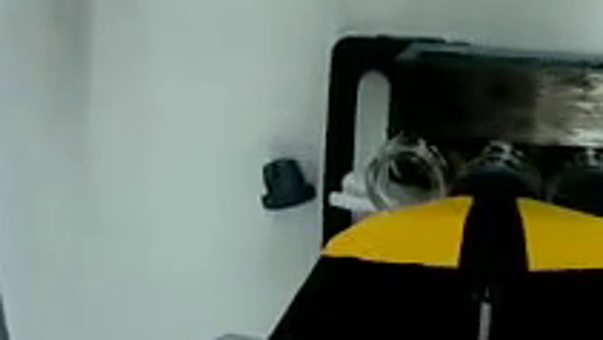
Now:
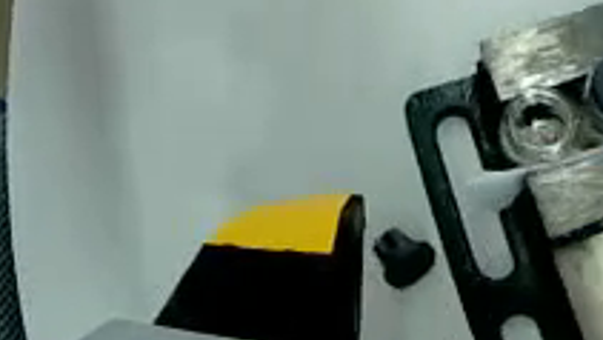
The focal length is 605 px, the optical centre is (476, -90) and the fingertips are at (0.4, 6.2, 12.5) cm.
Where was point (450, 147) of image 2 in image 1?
[366, 101]
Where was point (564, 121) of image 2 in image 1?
[437, 188]
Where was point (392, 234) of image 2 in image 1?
[284, 164]
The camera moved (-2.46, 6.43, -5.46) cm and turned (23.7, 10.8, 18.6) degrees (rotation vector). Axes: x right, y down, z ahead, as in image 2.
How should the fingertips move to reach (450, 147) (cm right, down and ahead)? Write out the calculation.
In image 1: (366, 101)
Lens distortion: significant, but it mostly cancels in the depth
Corrected for the turn = (366, 101) rotated by (-23.7, -10.8, -18.6) degrees = (334, 518)
Disparity in y = 518 - 147 = 371 px
Pixels from centre = 518 - (-90) = 608 px
Depth = (focal length * move down - pixels from centre * move ahead) / disparity = (605 * 6.43 - 608 * (-5.46)) / 371 = (3890.15 - (-3319.68)) / 371 = 7209.83 / 371 = 19.4 cm
Right of the camera ≈ -0.9 cm
Down from the camera ≈ 8.0 cm
From the fingertips = (right, down, depth) - fingertips = (-0.9, 8.0, 19.4) - (0.4, 6.2, 12.5) = (-1.3, 1.8, 6.9) cm
Is that point where the fingertips would close? no
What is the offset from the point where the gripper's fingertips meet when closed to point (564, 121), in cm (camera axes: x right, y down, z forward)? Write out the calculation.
In image 1: (437, 188)
Lens distortion: significant, but it mostly cancels in the depth
Corrected for the turn = (437, 188) rotated by (-23.7, -10.8, -18.6) degrees = (464, 617)
Disparity in y = 617 - 121 = 496 px
Pixels from centre = 617 - (-90) = 707 px
Depth = (focal length * move down - pixels from centre * move ahead) / disparity = (605 * 6.43 - 707 * (-5.46)) / 496 = (3890.15 - (-3860.22)) / 496 = 7750.37 / 496 = 15.6 cm
Right of the camera ≈ 2.4 cm
Down from the camera ≈ 5.7 cm
From the fingertips = (right, down, depth) - fingertips = (2.4, 5.7, 15.6) - (0.4, 6.2, 12.5) = (2.0, -0.5, 3.1) cm
Is that point where the fingertips would close? no
